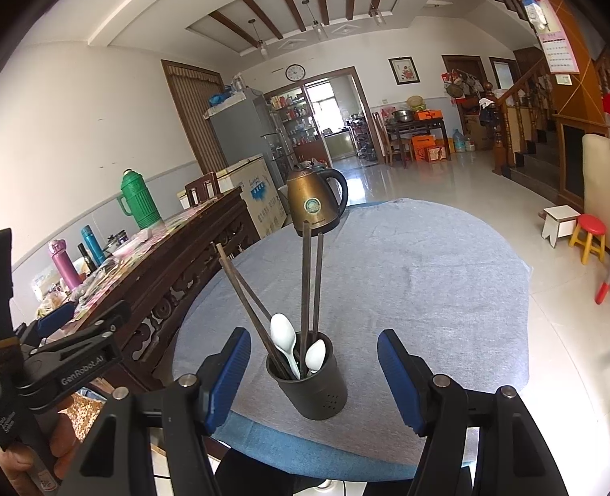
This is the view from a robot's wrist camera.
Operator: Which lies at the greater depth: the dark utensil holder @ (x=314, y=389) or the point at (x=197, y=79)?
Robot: The point at (x=197, y=79).
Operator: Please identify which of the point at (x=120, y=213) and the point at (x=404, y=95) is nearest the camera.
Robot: The point at (x=120, y=213).
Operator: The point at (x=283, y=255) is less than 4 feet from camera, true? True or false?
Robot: True.
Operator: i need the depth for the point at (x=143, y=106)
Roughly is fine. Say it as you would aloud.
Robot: Five feet.
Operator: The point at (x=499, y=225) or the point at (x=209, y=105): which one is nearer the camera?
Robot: The point at (x=499, y=225).
